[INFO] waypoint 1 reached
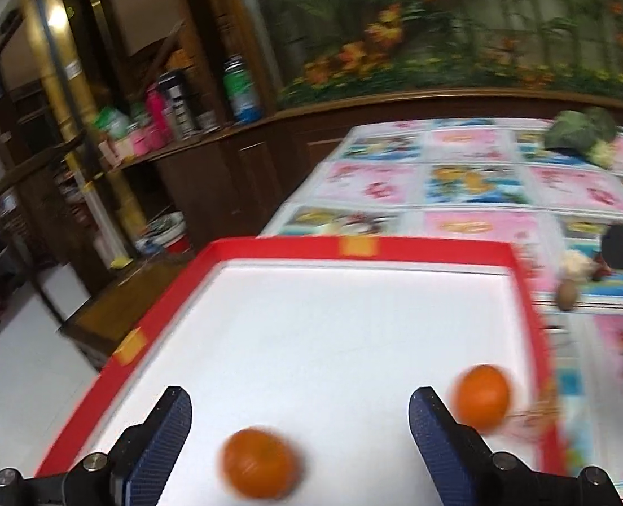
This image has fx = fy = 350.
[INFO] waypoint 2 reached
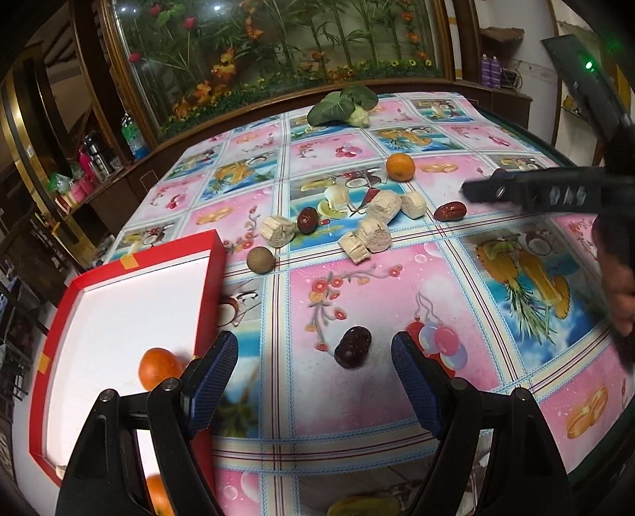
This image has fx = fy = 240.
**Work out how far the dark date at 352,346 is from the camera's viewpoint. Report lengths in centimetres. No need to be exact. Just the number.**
13

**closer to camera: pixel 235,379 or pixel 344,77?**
pixel 235,379

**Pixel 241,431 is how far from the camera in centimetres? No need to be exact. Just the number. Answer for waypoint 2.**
12

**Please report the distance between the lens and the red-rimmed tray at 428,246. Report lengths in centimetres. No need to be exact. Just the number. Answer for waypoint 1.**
26

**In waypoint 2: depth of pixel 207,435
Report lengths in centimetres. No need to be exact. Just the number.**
11

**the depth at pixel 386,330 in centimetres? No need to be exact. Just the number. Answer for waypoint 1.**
22

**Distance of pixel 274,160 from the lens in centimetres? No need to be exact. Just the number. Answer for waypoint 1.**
152

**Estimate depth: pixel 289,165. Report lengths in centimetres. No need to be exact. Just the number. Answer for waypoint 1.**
154

